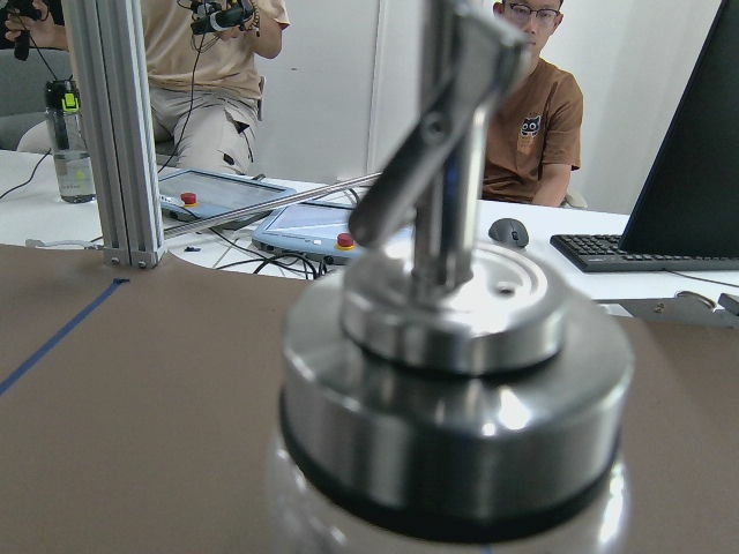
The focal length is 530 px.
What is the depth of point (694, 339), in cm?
60.0
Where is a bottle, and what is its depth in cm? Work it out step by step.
Position in the image: (73, 166)
Opposite edges: (58, 80), (78, 202)
Apparent size = sqrt((78 - 58)**2 + (202 - 80)**2) = 124 px
Physical size ~ 23.7 cm
Distance = focal length * physical size / apparent size = 530 * 23.7 / 124 = 101.3 cm
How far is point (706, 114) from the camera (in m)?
0.618
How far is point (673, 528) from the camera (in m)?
0.374
